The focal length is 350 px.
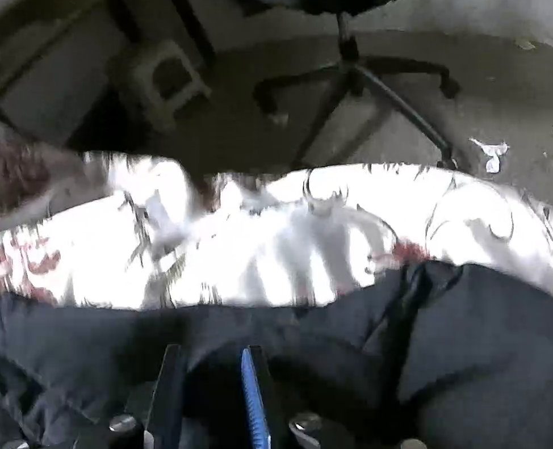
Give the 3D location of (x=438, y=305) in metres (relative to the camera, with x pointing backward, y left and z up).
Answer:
(-0.139, -0.072, -0.033)

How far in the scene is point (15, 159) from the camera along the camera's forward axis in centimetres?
38.8

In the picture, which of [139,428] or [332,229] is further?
[332,229]

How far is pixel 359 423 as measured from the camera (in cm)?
11.8

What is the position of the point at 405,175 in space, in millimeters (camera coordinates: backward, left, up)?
(-253, -99, 39)

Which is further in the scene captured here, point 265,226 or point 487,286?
point 265,226

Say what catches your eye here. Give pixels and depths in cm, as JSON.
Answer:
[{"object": "desk", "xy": [59, 21], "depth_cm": 67.0}, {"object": "floral bedsheet", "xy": [275, 236], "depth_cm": 24.0}]

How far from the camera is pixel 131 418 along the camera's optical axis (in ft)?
0.24

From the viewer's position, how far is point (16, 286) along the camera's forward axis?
0.966 ft

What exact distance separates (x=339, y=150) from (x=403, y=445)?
0.95 metres

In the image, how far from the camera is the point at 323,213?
10.39 inches

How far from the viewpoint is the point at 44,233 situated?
0.31 m

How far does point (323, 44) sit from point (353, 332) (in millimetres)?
1480

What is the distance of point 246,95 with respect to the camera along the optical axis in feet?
4.09

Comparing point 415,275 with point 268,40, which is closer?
point 415,275

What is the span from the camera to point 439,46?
119.0cm

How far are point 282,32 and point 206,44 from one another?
0.36 metres

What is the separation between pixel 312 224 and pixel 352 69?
0.76 metres
